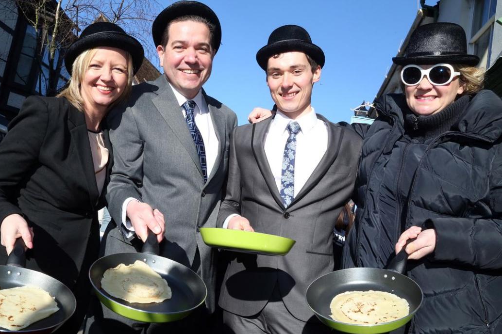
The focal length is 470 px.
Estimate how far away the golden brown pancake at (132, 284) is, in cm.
212.1
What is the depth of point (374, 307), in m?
2.062
